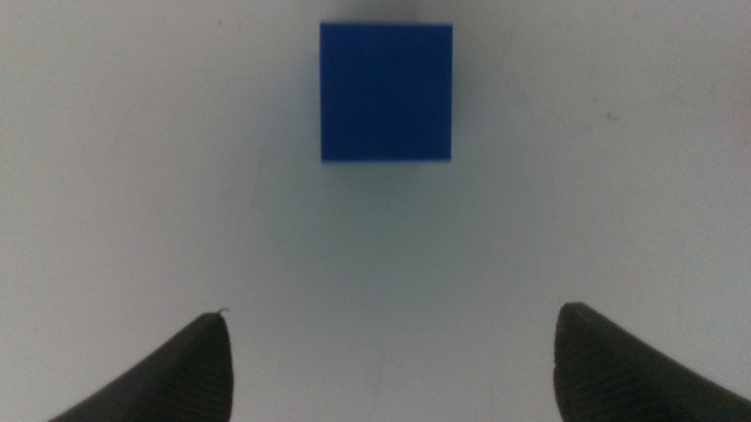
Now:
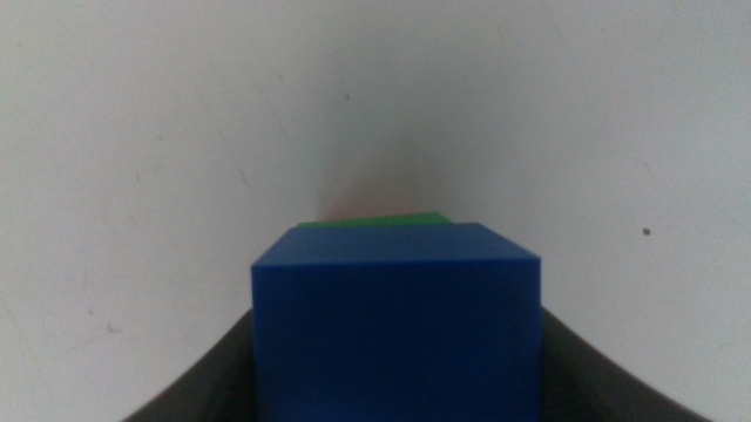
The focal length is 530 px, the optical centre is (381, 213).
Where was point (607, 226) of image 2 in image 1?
out of view
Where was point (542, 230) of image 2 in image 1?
out of view
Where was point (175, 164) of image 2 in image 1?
out of view
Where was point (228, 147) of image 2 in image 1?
out of view
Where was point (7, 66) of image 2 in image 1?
out of view
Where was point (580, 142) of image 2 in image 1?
out of view
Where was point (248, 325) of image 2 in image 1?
on the gripper
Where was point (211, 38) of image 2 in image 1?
out of view
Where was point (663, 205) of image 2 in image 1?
out of view
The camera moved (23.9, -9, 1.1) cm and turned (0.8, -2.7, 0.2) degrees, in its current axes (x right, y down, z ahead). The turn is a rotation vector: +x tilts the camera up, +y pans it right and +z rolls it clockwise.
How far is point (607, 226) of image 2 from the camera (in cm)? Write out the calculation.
Same point in image 1: out of view, so can't triangulate
Depth by eye: about 24.2 cm
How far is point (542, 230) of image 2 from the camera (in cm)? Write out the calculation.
Same point in image 1: out of view, so can't triangulate
Depth by eye: about 24.1 cm
